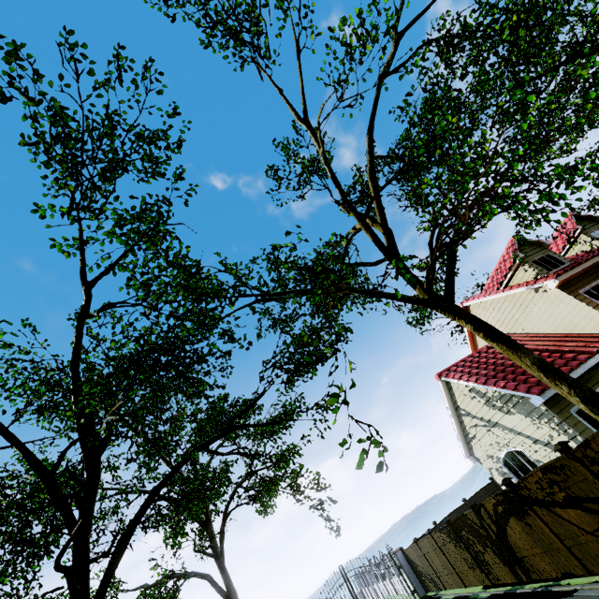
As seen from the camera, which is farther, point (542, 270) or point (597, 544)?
point (542, 270)

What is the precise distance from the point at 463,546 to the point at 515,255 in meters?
12.7

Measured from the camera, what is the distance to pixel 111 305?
573 centimetres

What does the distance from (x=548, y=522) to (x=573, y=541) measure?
540 mm

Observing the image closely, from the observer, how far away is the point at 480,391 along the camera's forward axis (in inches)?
515

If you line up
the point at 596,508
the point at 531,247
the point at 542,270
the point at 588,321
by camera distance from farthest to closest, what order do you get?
the point at 531,247
the point at 542,270
the point at 588,321
the point at 596,508

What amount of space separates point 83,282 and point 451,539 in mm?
16830

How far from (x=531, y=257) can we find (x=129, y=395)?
59.2ft

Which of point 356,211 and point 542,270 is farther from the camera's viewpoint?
point 542,270

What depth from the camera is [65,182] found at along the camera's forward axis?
4.94 metres

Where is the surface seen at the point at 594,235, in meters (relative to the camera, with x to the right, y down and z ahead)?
(16.14, -3.51, 16.38)

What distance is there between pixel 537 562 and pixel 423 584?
13.2m

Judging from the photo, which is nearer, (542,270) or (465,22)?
(465,22)

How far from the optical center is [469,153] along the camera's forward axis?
255 inches

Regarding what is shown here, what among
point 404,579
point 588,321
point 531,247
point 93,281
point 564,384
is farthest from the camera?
point 404,579

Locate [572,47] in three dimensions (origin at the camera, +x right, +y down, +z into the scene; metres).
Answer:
(11.42, -10.55, 12.53)

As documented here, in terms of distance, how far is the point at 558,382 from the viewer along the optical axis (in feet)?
26.5

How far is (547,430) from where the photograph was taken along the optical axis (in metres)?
10.8

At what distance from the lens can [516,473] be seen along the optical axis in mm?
12938

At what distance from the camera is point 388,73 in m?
11.7

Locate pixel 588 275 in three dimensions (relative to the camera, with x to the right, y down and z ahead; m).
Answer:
(13.51, -1.12, 14.02)

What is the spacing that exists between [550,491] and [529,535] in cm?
246

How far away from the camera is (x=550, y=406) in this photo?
10.5m
